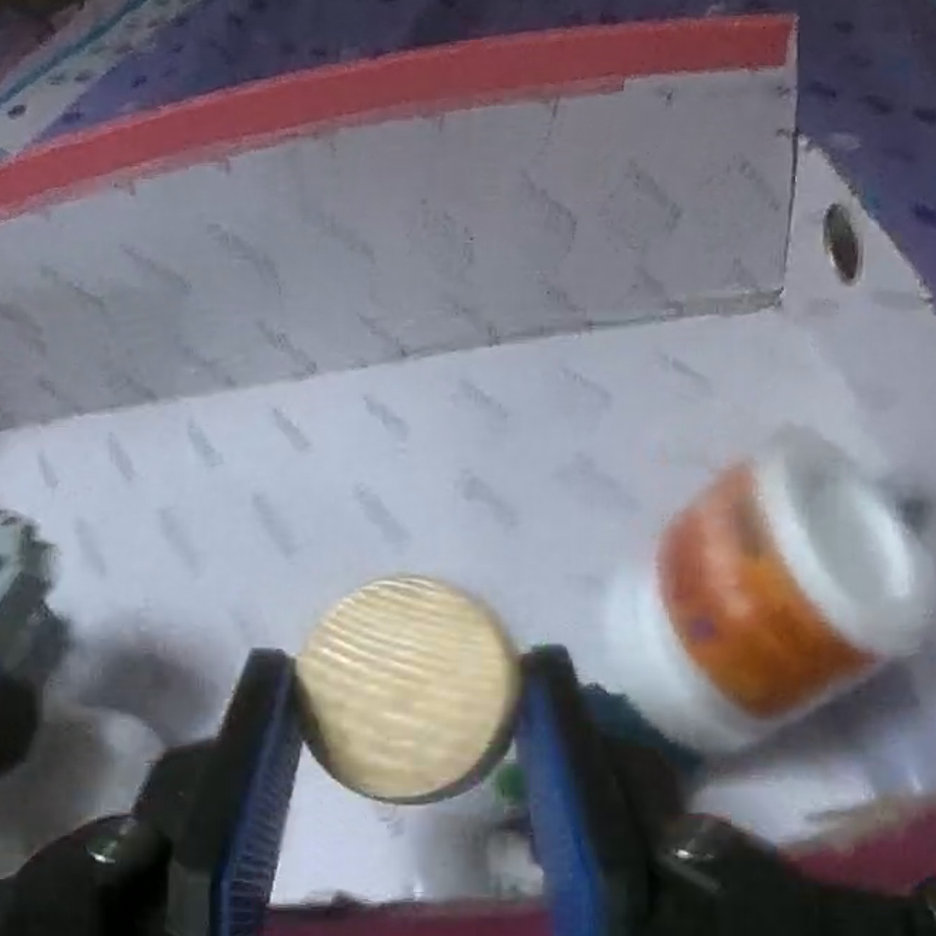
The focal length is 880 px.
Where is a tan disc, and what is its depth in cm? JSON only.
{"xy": [409, 671], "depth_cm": 11.3}
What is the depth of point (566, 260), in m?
0.222
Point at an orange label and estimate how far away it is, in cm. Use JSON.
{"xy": [749, 625], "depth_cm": 11.6}
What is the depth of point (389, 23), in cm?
47.6
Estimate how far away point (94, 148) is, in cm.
19.7
